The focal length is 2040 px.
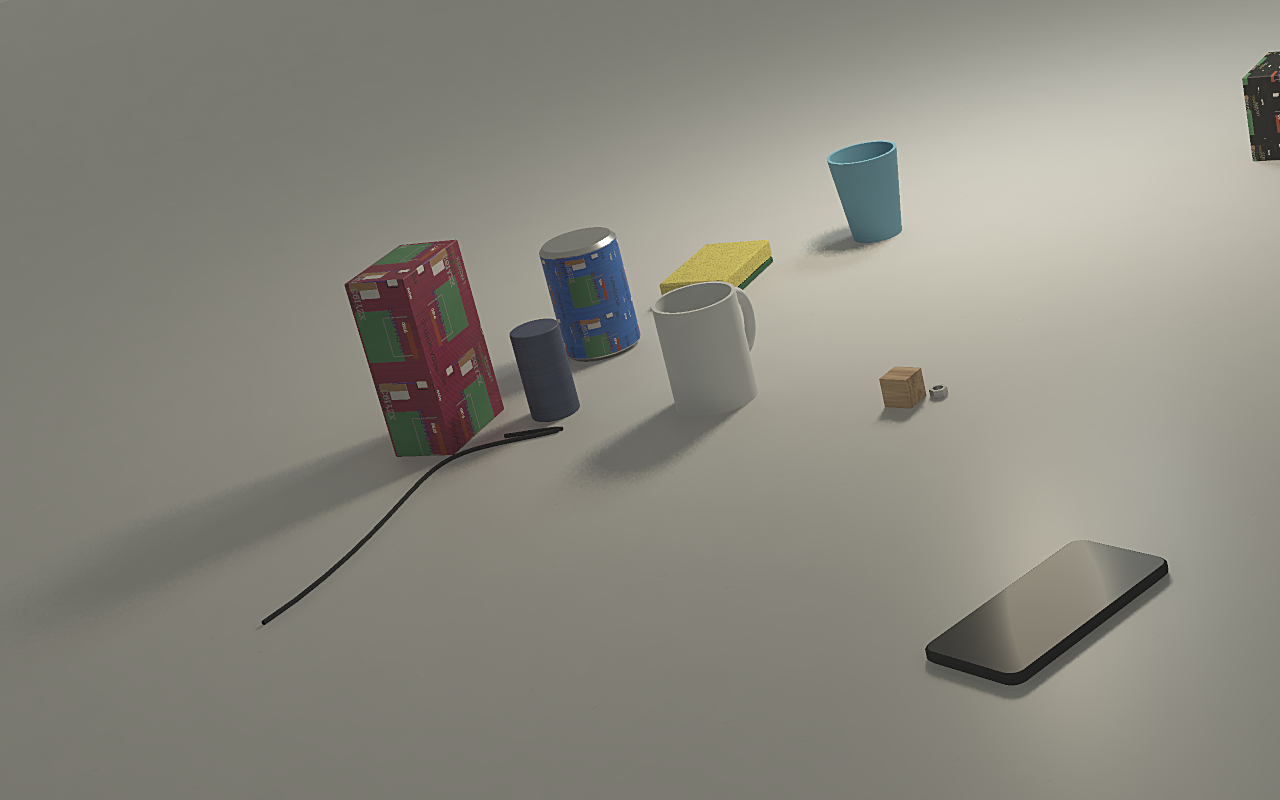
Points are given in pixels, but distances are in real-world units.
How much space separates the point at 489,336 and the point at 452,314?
276 millimetres

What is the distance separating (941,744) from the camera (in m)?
1.167

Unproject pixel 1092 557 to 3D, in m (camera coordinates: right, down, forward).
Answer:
(0.292, 0.102, 1.313)

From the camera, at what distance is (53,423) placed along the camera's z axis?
2.123m

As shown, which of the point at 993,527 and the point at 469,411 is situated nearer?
the point at 993,527

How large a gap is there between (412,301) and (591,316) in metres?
0.222

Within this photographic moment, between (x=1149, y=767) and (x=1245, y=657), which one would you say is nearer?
(x=1149, y=767)

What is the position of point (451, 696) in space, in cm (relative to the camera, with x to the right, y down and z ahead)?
(-12.6, 19.8, 135.9)

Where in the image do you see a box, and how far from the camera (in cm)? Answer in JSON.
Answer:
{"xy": [425, 348], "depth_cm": 173.7}

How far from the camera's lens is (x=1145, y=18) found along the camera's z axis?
263.8 cm

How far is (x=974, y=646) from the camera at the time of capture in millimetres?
1244

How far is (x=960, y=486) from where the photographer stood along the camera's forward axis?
1.476 metres

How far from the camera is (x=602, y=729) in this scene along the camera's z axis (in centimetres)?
127.2

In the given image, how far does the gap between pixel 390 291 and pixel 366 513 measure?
18.9cm

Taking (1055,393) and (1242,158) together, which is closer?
(1055,393)

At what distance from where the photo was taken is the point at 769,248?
6.737 feet

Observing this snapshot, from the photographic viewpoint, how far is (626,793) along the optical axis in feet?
3.926

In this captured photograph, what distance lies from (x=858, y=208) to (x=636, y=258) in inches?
10.71

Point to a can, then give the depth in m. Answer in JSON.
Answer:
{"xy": [590, 294], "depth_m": 1.881}
